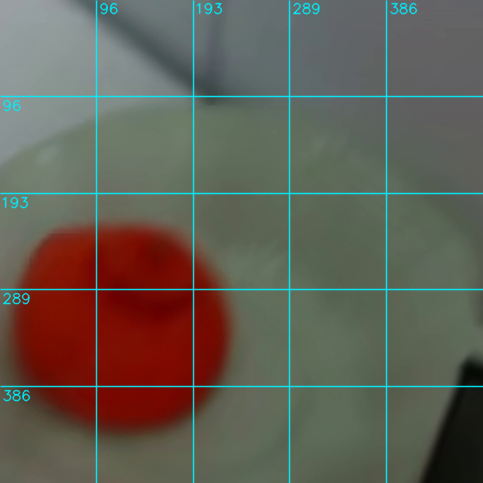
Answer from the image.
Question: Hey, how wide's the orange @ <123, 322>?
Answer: 8.1 cm.

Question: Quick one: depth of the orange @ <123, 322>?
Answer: 38.9 cm.

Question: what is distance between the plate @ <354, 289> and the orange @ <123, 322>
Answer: 11.3 cm.

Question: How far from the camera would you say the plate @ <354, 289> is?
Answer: 45.3 cm.

